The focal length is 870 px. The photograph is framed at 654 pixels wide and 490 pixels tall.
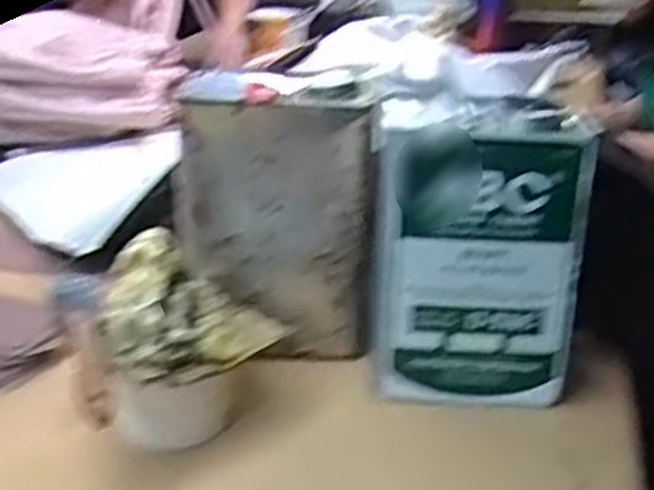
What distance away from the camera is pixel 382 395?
0.710 metres

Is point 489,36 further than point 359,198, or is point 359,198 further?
point 489,36

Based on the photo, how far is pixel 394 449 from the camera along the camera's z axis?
26.59 inches

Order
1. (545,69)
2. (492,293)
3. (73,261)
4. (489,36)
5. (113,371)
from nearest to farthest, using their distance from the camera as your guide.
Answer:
1. (113,371)
2. (492,293)
3. (73,261)
4. (545,69)
5. (489,36)

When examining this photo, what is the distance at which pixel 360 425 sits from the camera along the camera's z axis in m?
0.695

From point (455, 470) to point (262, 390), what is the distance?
0.174 metres

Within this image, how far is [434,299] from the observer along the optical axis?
2.184 ft

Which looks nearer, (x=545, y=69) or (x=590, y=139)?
(x=590, y=139)

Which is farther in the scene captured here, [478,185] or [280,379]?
[280,379]

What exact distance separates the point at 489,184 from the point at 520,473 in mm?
218

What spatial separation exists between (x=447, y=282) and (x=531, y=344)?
8.4 cm

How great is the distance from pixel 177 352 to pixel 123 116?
602 millimetres

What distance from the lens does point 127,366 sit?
23.50 inches

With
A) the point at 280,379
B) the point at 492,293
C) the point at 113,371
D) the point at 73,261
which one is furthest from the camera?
the point at 73,261

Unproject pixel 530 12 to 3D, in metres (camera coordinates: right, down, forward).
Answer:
(0.425, -0.486, 1.807)

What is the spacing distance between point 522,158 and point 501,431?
218 millimetres

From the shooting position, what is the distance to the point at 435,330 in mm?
675

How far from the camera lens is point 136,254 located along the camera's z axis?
0.616 meters

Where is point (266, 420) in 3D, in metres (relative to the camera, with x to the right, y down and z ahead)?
(-0.048, 0.141, 0.701)

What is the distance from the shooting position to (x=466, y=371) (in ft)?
2.257

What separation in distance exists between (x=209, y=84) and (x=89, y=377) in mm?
282

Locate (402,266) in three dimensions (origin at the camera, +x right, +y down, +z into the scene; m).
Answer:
(0.057, 0.016, 0.656)

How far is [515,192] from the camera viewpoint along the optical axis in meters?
0.626
